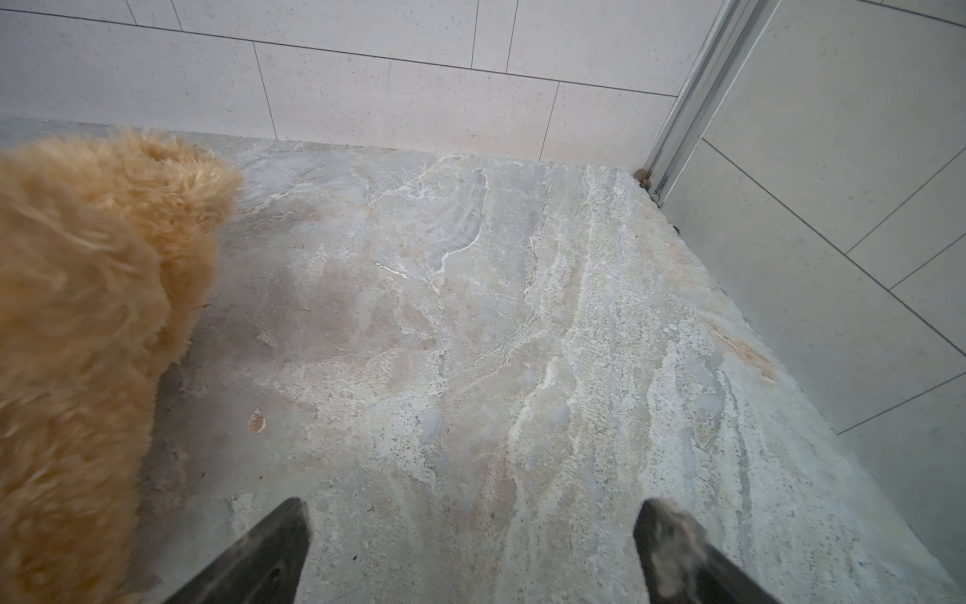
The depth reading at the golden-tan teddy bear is 0.076 m.
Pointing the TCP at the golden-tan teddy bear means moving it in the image up.
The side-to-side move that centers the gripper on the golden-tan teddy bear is 0.083 m left.
